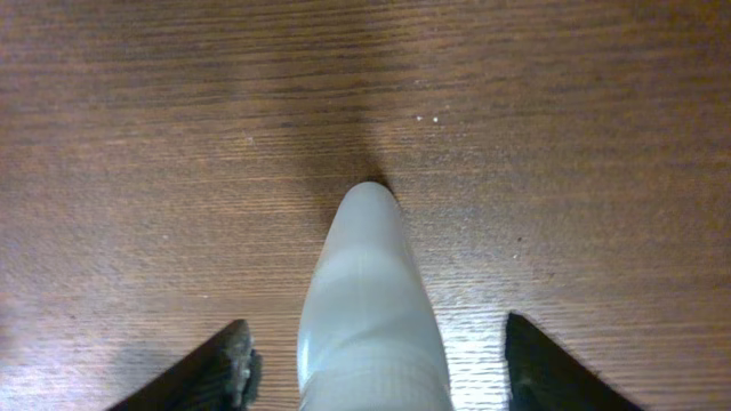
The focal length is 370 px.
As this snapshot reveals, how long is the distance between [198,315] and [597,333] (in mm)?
192

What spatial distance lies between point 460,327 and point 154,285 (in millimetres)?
147

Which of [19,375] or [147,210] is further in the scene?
[19,375]

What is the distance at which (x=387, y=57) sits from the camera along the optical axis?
5.93 inches

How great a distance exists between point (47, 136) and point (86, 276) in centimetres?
6.6

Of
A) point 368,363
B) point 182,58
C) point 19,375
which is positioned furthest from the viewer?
point 19,375

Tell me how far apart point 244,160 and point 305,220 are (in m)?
0.037

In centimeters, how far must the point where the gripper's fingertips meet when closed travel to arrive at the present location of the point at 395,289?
1.6

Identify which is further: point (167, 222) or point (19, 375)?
point (19, 375)

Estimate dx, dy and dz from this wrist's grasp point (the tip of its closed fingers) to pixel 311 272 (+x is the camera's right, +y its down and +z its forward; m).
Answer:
(-0.023, -0.003, 0.077)

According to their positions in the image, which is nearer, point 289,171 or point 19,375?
point 289,171

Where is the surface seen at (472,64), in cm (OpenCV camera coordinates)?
(4.5, -5.7, 15.0)

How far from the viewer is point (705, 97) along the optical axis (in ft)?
0.495

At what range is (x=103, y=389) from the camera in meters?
0.189

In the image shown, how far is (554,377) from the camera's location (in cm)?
6.7

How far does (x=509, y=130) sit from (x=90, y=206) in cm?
18.9

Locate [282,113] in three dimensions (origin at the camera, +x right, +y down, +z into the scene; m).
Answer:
(-0.034, -0.038, 0.156)

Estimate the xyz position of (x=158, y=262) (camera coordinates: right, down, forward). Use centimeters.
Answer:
(-9.6, 2.7, 17.3)

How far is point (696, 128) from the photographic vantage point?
0.154 metres

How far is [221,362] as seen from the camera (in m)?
0.076

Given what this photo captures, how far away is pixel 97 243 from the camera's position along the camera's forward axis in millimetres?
171

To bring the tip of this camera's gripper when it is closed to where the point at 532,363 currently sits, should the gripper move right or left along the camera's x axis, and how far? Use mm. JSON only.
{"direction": "right", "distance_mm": 35}

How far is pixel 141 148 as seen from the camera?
0.528 ft

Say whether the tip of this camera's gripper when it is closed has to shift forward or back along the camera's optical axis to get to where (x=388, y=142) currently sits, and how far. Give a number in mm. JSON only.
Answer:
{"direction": "forward", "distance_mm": 63}

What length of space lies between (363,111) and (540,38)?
0.077 meters

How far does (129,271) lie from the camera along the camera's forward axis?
6.84 inches

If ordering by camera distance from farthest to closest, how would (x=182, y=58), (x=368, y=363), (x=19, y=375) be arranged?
(x=19, y=375) > (x=182, y=58) > (x=368, y=363)
